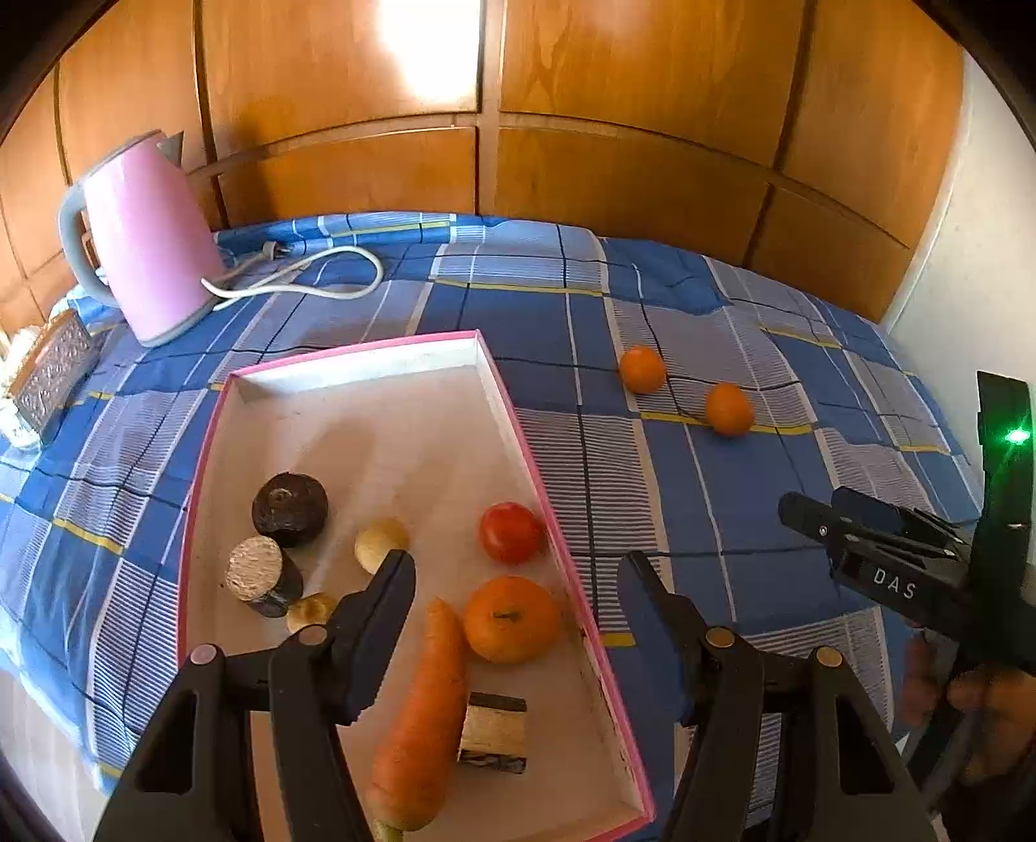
Width of the tomato @ [509, 530] greater than 0.07 m?
No
Let me know the depth of the blue checked bedsheet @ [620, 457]. A rough figure will do.
0.25 m
Pick the nearer of the carrot and the orange @ [641, 370].
The carrot
